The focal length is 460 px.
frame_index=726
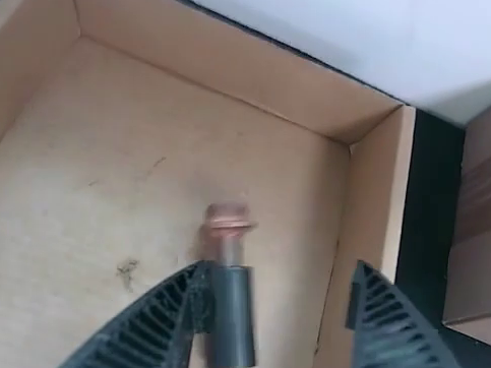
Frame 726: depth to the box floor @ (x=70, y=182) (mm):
175
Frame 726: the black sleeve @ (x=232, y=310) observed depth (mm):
165
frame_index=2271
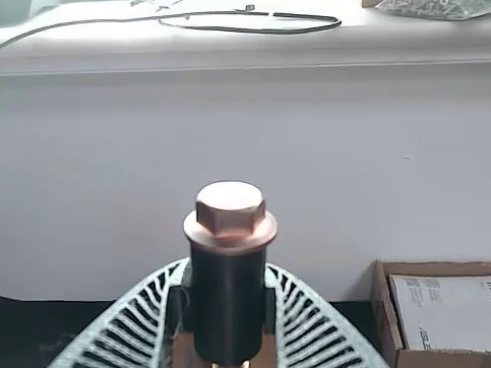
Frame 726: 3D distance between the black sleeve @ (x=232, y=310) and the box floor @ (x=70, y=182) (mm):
78
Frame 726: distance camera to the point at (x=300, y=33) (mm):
217
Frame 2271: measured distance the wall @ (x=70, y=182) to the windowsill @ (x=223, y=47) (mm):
185
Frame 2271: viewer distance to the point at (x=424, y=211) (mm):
406
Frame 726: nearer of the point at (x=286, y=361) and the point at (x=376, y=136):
point at (x=286, y=361)
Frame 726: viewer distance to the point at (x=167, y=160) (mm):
189
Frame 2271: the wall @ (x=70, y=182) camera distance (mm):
415
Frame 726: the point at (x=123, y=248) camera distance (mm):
171
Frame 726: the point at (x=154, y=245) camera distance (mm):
174
